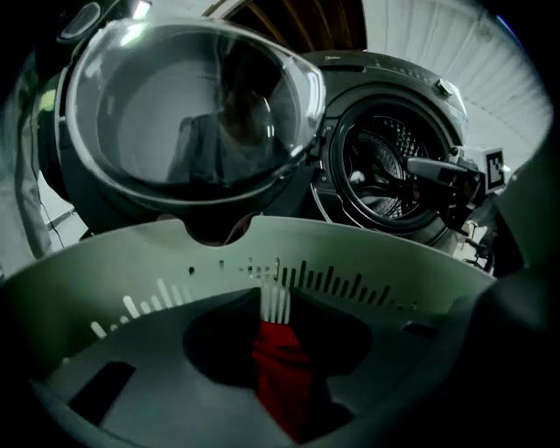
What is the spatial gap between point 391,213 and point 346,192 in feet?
1.798

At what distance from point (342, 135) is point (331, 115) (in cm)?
6.4

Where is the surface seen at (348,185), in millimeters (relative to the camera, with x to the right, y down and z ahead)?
(181, -98, 314)

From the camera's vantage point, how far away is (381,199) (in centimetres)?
64.8

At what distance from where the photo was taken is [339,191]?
0.323 m

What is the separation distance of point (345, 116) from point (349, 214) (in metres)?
0.265

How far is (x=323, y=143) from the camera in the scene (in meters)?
0.298

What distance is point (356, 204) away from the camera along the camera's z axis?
316mm

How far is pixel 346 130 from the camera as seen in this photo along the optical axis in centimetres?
28.1

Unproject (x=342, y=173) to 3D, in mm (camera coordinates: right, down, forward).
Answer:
(165, -130, 313)

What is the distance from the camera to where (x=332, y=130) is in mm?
290

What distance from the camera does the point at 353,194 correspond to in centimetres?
31.5

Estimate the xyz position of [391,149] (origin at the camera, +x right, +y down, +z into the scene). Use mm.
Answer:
(646, -428, 562)

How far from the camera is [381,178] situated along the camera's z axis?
0.629m

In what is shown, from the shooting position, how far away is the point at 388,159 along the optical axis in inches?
23.31
